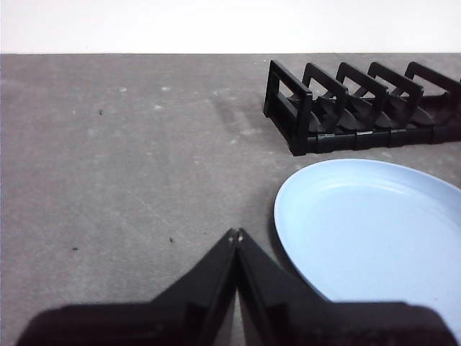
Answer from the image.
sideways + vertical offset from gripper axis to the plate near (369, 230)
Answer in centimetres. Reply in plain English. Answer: The alignment correction needed for the plate near (369, 230) in the gripper frame is 11.8 cm right and 7.8 cm down.
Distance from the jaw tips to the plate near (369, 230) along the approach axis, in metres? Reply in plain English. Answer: Projected onto the approach axis, the distance from the fingertips to the plate near (369, 230) comes to 0.141 m.
